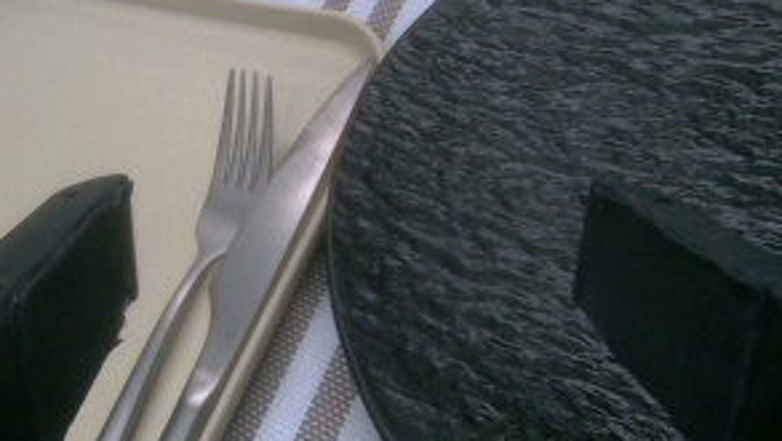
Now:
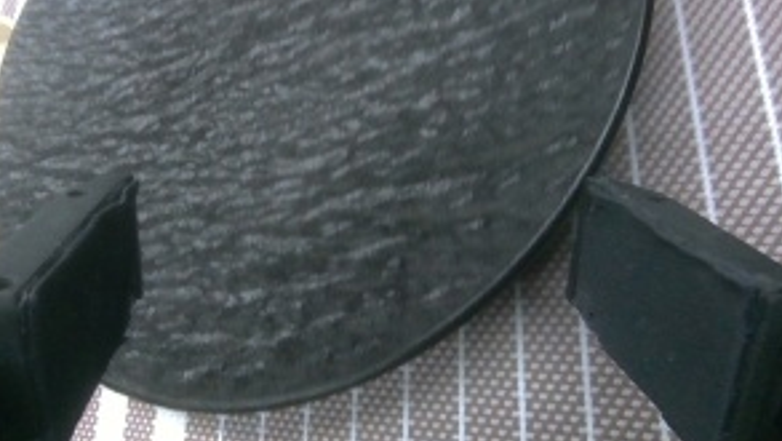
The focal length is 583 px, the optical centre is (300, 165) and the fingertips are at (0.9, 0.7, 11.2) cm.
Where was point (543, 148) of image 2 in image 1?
out of view
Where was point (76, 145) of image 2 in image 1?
[441, 218]
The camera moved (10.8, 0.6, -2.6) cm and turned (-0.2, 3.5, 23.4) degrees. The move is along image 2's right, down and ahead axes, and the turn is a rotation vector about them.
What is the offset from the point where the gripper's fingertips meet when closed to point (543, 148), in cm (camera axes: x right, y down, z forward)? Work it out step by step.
Match in image 1: out of view, so can't triangulate
Depth by eye ~ 12.1 cm
Right of the camera = (x - centre x) * depth / focal length = (543 - 300) * 12.1 / 583 = 5.0 cm
Down from the camera = (y - centre y) * depth / focal length = (148 - 165) * 12.1 / 583 = -0.4 cm
From the fingertips = (right, down, depth) - fingertips = (5.0, -0.4, 12.1) - (0.9, 0.7, 11.2) = (4.1, -1.1, 0.9) cm
Between the fingers? maybe
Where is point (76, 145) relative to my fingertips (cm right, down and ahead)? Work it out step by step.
Match in image 1: (441, 218)
Lens distortion: small
Without the rotation = (441, 218) rotated by (0.2, -3.5, -23.4) degrees = (414, 163)
Shift in x = 414 - 76 = 338 px
Pixels from centre = 414 - 300 = 114 px
Depth = (focal length * move right - pixels from centre * move ahead) / shift = (583 * 10.8 - 114 * (-2.6)) / 338 = (6296.4 - (-296.4)) / 338 = 6592.8 / 338 = 19.5 cm
Right of the camera = (x - centre x) * depth / focal length = (76 - 300) * 19.5 / 583 = -7.5 cm
Down from the camera = (y - centre y) * depth / focal length = (145 - 165) * 19.5 / 583 = -0.7 cm
From the fingertips = (right, down, depth) - fingertips = (-7.5, -0.7, 19.5) - (0.9, 0.7, 11.2) = (-8.4, -1.4, 8.3) cm
Between the fingers? no
